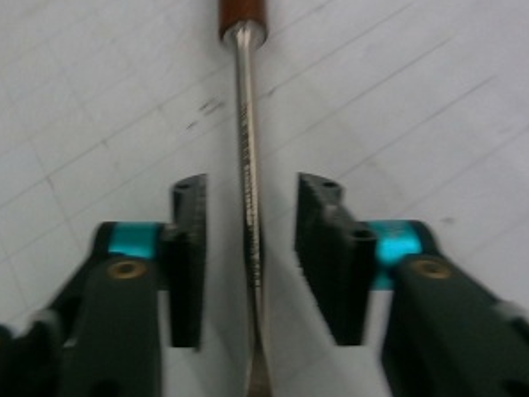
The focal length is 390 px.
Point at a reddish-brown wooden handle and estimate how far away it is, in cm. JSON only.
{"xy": [242, 6], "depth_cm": 12.6}
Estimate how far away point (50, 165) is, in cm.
14.2
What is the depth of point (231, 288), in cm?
11.7
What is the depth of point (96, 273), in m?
0.066
